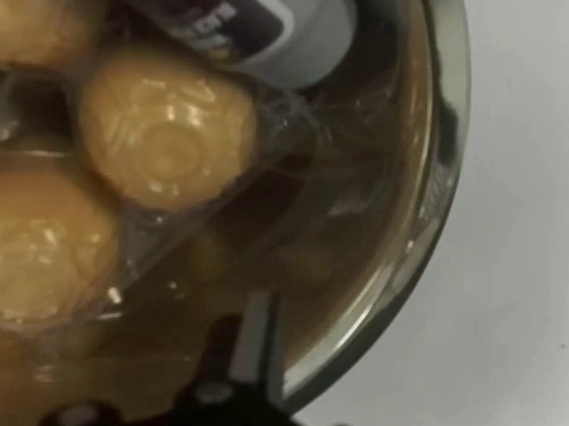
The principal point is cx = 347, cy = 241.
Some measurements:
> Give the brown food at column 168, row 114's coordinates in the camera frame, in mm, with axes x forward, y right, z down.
(153, -36, -26)
